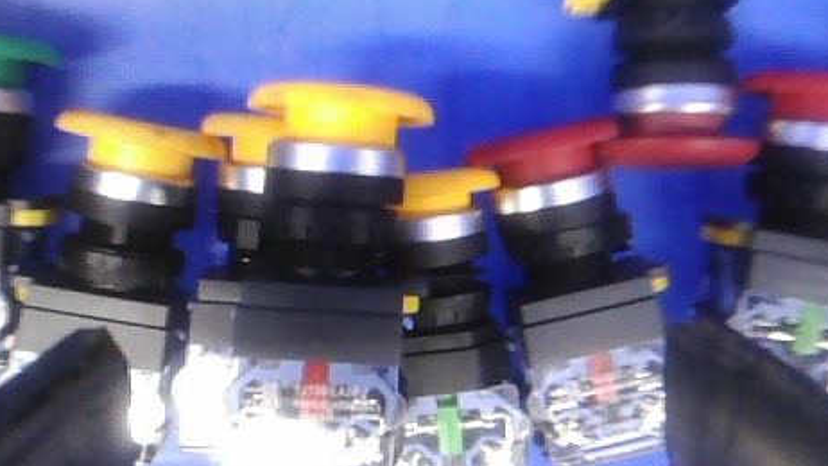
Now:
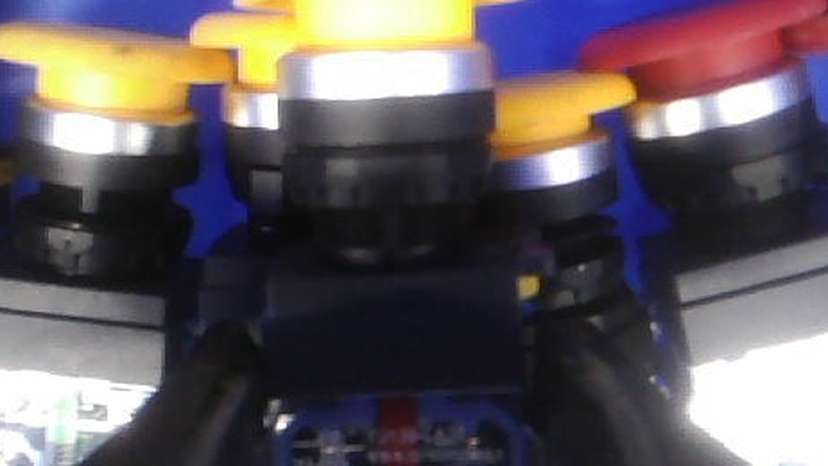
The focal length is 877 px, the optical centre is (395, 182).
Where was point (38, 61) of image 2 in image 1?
[94, 135]
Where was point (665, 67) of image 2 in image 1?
[519, 165]
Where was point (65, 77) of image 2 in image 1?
[113, 147]
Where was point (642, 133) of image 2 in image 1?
[504, 210]
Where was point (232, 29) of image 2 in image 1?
[231, 124]
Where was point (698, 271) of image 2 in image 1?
[535, 303]
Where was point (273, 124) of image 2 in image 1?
[257, 187]
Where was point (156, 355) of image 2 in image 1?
[157, 348]
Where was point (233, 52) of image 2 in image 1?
[229, 140]
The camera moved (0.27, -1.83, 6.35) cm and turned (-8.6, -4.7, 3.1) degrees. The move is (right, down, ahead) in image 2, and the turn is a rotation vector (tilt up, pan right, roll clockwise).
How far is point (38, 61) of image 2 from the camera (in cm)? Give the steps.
In image 1: (94, 135)
Lens distortion: small
Without the rotation = (94, 135) rotated by (8.6, 4.7, -3.1) degrees = (162, 18)
Shift in x = 162 - 38 = 124 px
Pixels from centre = 162 - 395 = -233 px
Depth = (focal length * move right - pixels from centre * move ahead) / shift = (877 * 0.27 - (-233) * 6.35) / 124 = (236.79 - (-1479.55)) / 124 = 1716.34 / 124 = 13.8 cm
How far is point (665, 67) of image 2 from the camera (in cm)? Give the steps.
In image 1: (519, 165)
Lens distortion: small
Without the rotation = (519, 165) rotated by (8.6, 4.7, -3.1) degrees = (591, 22)
Shift in x = 591 - 665 = -74 px
Pixels from centre = 591 - 395 = 196 px
Depth = (focal length * move right - pixels from centre * move ahead) / shift = (877 * 0.27 - 196 * 6.35) / (-74) = (236.79 - 1244.6) / (-74) = -1007.81 / (-74) = 13.6 cm
